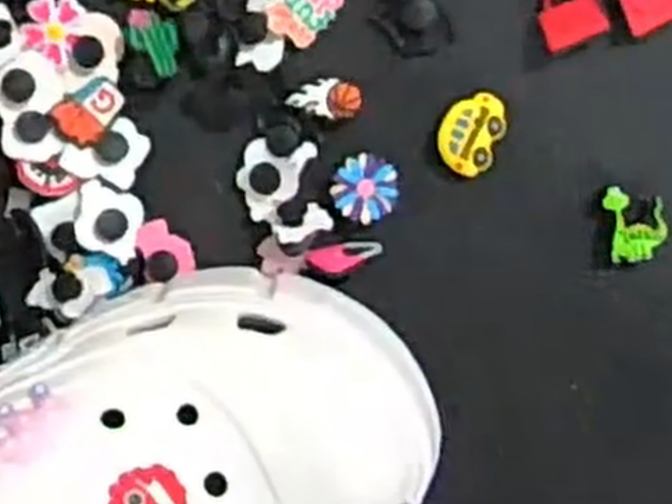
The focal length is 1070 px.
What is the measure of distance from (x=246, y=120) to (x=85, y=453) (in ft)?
0.457

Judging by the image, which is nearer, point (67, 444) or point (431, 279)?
point (67, 444)

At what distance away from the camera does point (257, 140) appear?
399 mm

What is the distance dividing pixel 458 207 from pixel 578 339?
0.224 ft

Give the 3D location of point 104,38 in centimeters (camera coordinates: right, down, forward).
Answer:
(-8.5, -7.8, 39.9)

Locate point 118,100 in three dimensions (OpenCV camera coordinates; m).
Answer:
(-0.080, -0.056, 0.399)

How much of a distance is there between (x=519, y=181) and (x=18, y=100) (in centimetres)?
18.5

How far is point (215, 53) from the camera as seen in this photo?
0.394m

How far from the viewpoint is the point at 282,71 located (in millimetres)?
396

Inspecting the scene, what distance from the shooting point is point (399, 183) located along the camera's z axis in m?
0.397

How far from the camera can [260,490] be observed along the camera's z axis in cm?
33.4

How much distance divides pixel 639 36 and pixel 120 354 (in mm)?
214

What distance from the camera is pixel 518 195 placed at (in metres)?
0.397

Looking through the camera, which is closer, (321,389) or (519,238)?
(321,389)

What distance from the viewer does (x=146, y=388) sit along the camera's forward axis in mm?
337

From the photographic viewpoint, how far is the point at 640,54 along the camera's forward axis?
15.31 inches

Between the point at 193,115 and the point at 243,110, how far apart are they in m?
0.019

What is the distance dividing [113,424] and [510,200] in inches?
6.52

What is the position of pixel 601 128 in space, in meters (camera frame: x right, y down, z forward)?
(0.097, -0.045, 0.392)

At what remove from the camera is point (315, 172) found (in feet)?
1.303

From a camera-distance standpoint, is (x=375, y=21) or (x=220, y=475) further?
(x=375, y=21)
